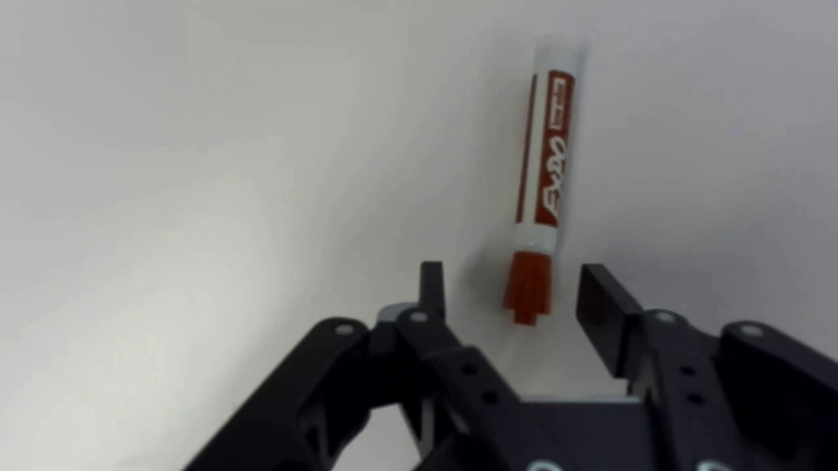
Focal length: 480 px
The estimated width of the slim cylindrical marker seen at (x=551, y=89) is 1.7 cm.
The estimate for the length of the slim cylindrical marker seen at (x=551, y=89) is 12.5 cm.
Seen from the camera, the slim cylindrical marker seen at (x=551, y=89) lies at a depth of 20.2 cm.
